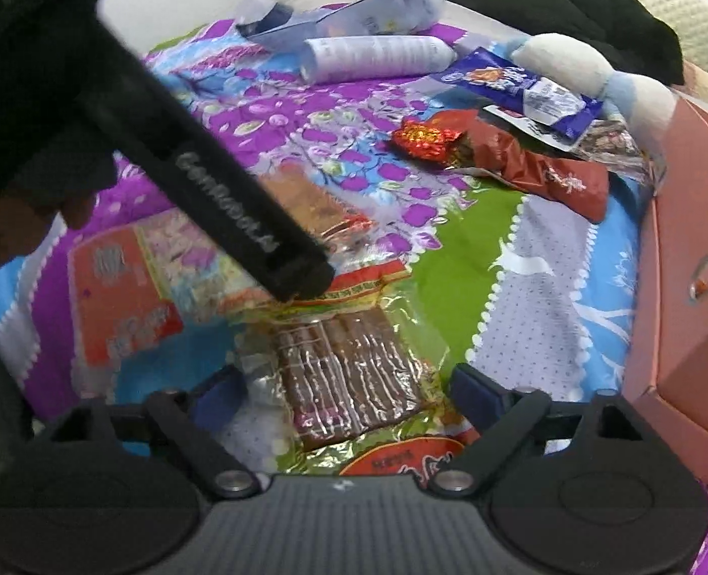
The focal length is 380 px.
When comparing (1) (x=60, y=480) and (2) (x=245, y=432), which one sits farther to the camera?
(2) (x=245, y=432)

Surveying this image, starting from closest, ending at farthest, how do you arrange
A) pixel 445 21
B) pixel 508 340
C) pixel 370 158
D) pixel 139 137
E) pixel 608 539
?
pixel 608 539 → pixel 139 137 → pixel 508 340 → pixel 370 158 → pixel 445 21

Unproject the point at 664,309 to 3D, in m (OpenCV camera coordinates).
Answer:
(0.159, 0.012, 0.142)

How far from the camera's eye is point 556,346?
16.7 centimetres

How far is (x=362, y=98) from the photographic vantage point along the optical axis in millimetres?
351

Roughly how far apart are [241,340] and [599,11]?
971mm

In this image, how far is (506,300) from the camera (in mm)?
189

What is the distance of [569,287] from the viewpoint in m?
0.197

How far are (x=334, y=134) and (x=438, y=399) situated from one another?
225mm

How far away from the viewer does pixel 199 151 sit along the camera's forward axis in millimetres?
82

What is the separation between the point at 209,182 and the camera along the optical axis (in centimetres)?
8.7

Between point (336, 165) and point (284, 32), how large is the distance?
0.865 ft

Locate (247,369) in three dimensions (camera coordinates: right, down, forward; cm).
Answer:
(-4.4, 3.4, 15.0)

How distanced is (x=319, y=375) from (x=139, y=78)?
0.406ft

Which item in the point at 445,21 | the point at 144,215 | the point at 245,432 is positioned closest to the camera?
the point at 245,432

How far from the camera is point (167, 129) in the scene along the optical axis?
7.7 centimetres

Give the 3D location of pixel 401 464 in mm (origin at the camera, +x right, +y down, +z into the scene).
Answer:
(18, 65, 127)

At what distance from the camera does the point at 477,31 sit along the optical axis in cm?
48.2

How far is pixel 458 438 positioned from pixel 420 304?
68 millimetres

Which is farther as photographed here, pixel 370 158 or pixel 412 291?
pixel 370 158

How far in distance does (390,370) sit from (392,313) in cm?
2.9

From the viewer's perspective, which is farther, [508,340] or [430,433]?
[508,340]

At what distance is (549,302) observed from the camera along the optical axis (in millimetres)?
185
